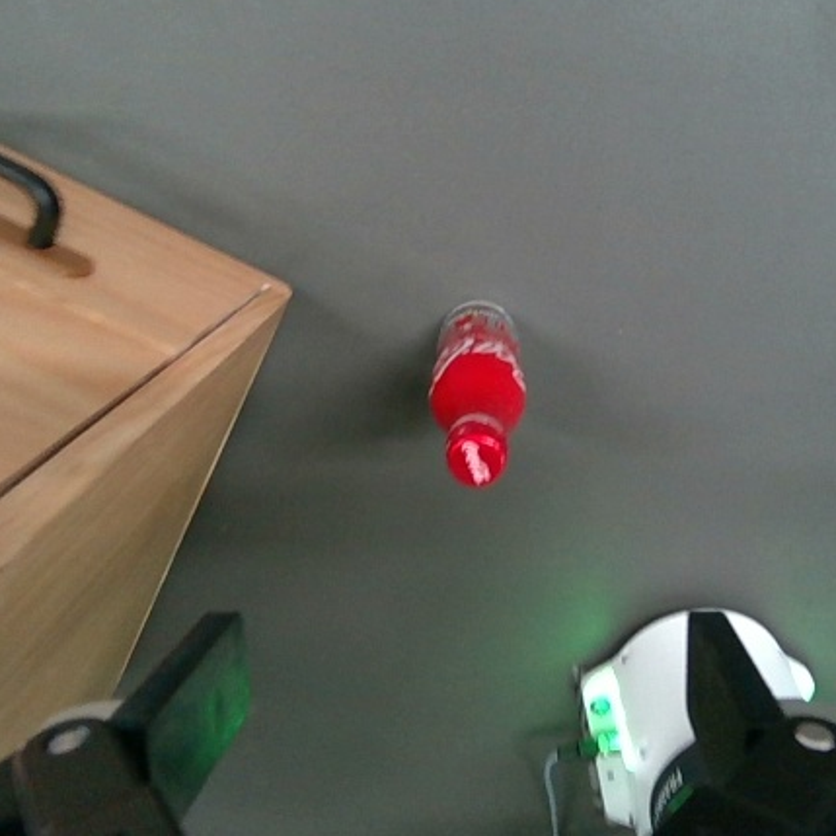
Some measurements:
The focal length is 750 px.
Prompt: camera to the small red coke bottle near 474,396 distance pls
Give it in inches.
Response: It's roughly 14.7 in from the lens.

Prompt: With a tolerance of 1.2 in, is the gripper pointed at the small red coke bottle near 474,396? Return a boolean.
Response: True

